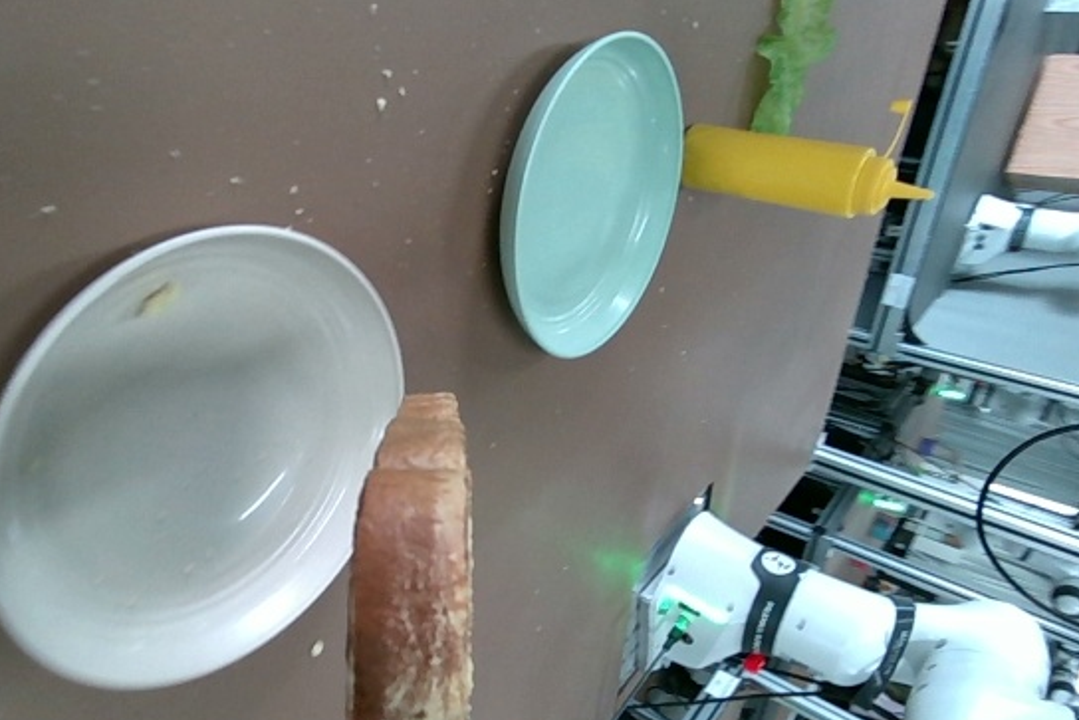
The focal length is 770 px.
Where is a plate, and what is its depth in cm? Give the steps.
Position in the image: (189, 423)
Edge pixels: (104, 685), (257, 226)
Apparent size = √((257 - 104)² + (685 - 226)²) = 484 px
Physical size ≈ 19.2 cm
Distance from the camera = focal length · physical size / apparent size = 770 · 19.2 / 484 = 30.5 cm
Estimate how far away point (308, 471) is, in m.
0.375
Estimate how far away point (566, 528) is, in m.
0.677
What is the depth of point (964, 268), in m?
2.354
